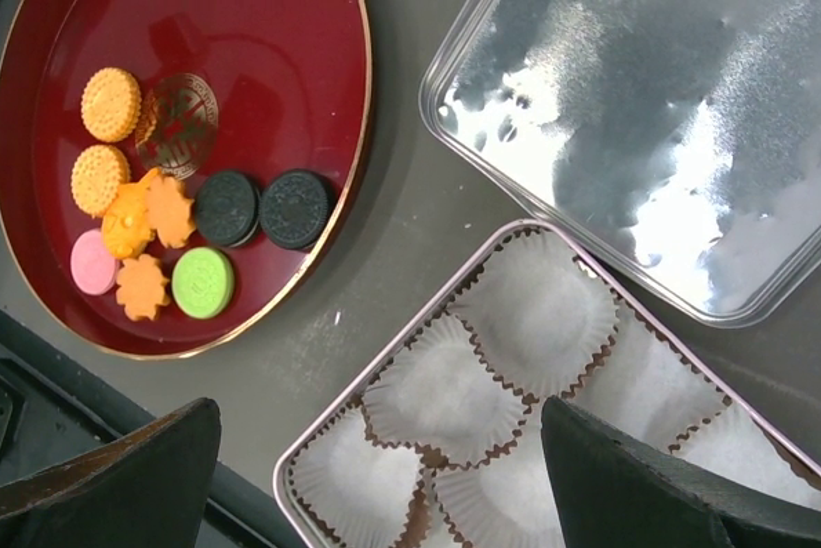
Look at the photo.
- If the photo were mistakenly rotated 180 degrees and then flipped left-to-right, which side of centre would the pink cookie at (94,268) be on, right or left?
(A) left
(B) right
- A
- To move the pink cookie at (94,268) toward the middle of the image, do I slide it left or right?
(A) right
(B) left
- A
